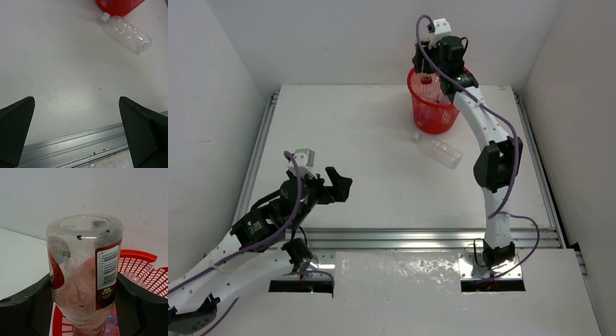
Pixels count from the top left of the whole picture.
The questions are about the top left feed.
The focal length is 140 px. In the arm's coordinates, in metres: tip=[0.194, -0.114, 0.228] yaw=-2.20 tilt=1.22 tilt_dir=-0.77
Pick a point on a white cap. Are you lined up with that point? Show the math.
White cap: pixel (105, 17)
Spot straight below the gripper: (47, 116)
Gap right in the image ≈ 0.177 m
Gap up in the image ≈ 0.352 m
Image right, in the arm's axes = (cos(yaw), sin(yaw)) = (cos(-2.20), sin(-2.20)) = (-0.589, -0.808)
Image up, in the arm's axes = (-sin(yaw), cos(yaw)) = (0.808, -0.589)
Move = gap right × image right + gap up × image up = 0.177 × (-0.589, -0.808) + 0.352 × (0.808, -0.589) = (0.180, -0.350) m
New position = tip + move = (0.194, -0.114) + (0.180, -0.350) = (0.374, -0.464) m
Distance to move = √(0.180² + (-0.350)²) = 0.394 m
Lined up (within 0.02 m)? 0.394 ≥ 0.02, so no
